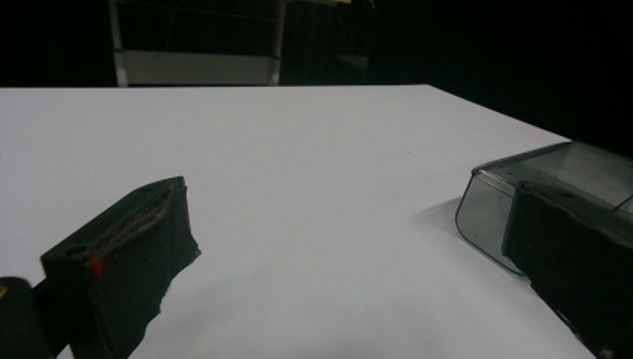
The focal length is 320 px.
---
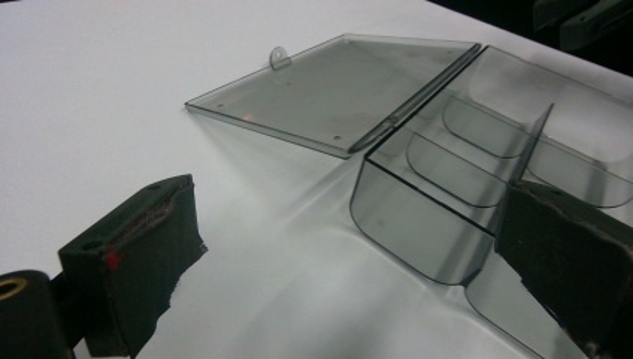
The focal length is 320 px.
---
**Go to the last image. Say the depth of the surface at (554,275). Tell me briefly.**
Roughly 7.3 centimetres from the viewpoint.

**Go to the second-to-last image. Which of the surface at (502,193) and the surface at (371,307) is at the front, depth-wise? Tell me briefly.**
The surface at (371,307) is nearer.

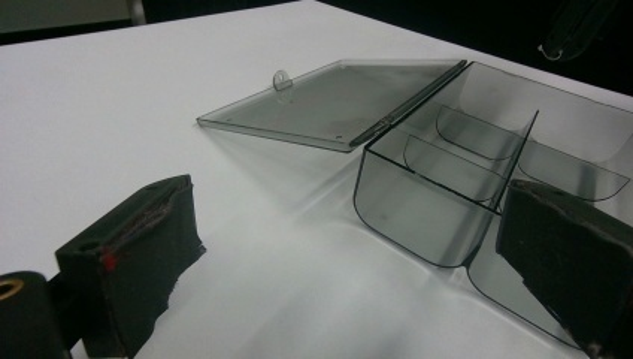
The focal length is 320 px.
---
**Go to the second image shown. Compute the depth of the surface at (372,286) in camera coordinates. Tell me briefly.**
14.2 centimetres from the camera.

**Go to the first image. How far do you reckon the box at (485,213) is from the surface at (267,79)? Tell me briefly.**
The distance is about 173.9 centimetres.

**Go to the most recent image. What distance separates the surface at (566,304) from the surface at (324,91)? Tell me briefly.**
approx 24.5 centimetres

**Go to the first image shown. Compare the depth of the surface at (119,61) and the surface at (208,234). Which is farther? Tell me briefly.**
Looks like the surface at (119,61).

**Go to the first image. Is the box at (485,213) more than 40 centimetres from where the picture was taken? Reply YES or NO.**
NO

